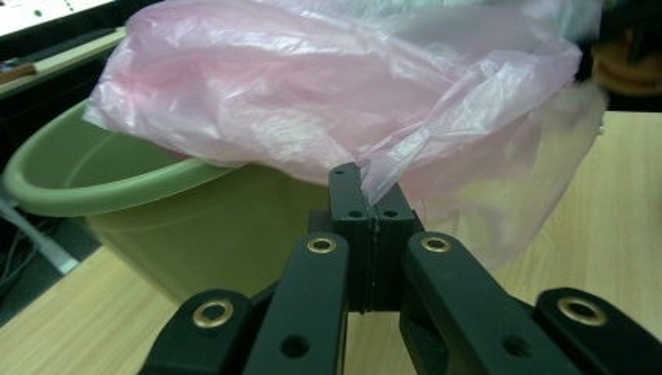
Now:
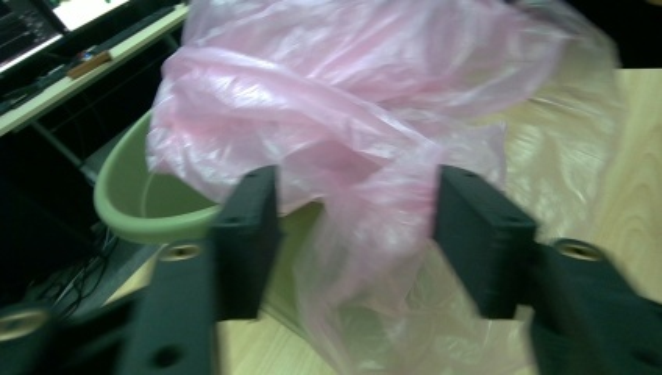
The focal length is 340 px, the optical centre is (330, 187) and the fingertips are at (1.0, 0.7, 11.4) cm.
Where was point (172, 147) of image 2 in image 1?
[124, 102]
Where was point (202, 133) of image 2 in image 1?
[155, 86]
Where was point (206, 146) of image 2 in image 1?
[159, 98]
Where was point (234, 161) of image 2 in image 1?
[186, 113]
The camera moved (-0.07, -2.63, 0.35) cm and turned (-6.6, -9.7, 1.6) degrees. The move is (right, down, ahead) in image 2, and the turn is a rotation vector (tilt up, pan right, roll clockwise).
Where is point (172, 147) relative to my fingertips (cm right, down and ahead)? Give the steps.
Same point in image 1: (124, 102)
Lens distortion: small
With the camera's turn undone = (124, 102) rotated by (6.6, 9.7, -1.6) degrees = (188, 73)
Disparity in y = 73 - 147 = -74 px
Pixels from centre = 73 - 187 = -114 px
Depth = (focal length * move down - pixels from centre * move ahead) / disparity = (340 * (-2.63) - (-114) * 0.35) / (-74) = (-894.2 - (-39.9)) / (-74) = -854.3 / (-74) = 11.5 cm
Right of the camera = (x - centre x) * depth / focal length = (172 - 330) * 11.5 / 340 = -5.3 cm
Down from the camera = (y - centre y) * depth / focal length = (147 - 187) * 11.5 / 340 = -1.4 cm
From the fingertips = (right, down, depth) - fingertips = (-5.3, -1.4, 11.5) - (1.0, 0.7, 11.4) = (-6.3, -2.1, 0.1) cm
Between the fingers? no
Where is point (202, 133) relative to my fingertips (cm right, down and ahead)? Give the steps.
Same point in image 1: (155, 86)
Lens distortion: small
With the camera's turn undone = (155, 86) rotated by (6.6, 9.7, -1.6) degrees = (214, 55)
Disparity in y = 55 - 133 = -78 px
Pixels from centre = 55 - 187 = -132 px
Depth = (focal length * move down - pixels from centre * move ahead) / disparity = (340 * (-2.63) - (-132) * 0.35) / (-78) = (-894.2 - (-46.2)) / (-78) = -848 / (-78) = 10.9 cm
Right of the camera = (x - centre x) * depth / focal length = (202 - 330) * 10.9 / 340 = -4.1 cm
Down from the camera = (y - centre y) * depth / focal length = (133 - 187) * 10.9 / 340 = -1.7 cm
From the fingertips = (right, down, depth) - fingertips = (-4.1, -1.7, 10.9) - (1.0, 0.7, 11.4) = (-5.1, -2.4, -0.5) cm
Between the fingers? no
